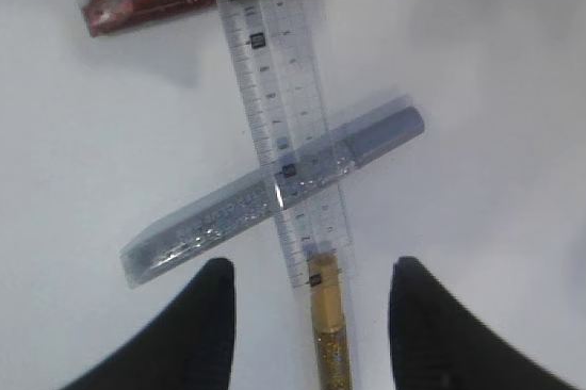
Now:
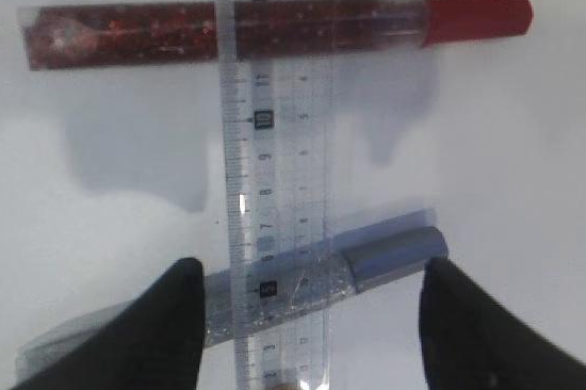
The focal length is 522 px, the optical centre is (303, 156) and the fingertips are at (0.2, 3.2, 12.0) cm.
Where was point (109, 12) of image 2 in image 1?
out of view
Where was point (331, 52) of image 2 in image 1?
out of view
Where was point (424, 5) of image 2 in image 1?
out of view
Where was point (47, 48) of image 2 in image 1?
[100, 18]
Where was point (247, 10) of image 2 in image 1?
out of view
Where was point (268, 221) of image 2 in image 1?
[278, 118]
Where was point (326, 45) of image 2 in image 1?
out of view
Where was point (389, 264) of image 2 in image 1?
[381, 139]
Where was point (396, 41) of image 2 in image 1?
out of view
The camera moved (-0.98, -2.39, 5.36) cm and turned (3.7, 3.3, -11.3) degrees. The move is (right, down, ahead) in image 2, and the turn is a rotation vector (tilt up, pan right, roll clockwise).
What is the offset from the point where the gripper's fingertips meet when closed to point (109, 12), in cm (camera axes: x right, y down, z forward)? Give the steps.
In image 1: out of view, so can't triangulate
Estimated depth: about 12.1 cm
Right of the camera = (x - centre x) * depth / focal length = (109 - 303) * 12.1 / 522 = -4.5 cm
Down from the camera = (y - centre y) * depth / focal length = (12 - 156) * 12.1 / 522 = -3.3 cm
From the fingertips = (right, down, depth) - fingertips = (-4.5, -3.3, 12.1) - (0.2, 3.2, 12.0) = (-4.7, -6.5, 0.1) cm
Between the fingers? no
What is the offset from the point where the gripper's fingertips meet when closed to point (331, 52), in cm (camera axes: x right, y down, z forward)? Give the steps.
In image 1: out of view, so can't triangulate
Estimated depth: about 14.0 cm
Right of the camera = (x - centre x) * depth / focal length = (331 - 303) * 14.0 / 522 = 0.8 cm
Down from the camera = (y - centre y) * depth / focal length = (52 - 156) * 14.0 / 522 = -2.8 cm
From the fingertips = (right, down, depth) - fingertips = (0.8, -2.8, 14.0) - (0.2, 3.2, 12.0) = (0.6, -6.0, 2.0) cm
Between the fingers? no
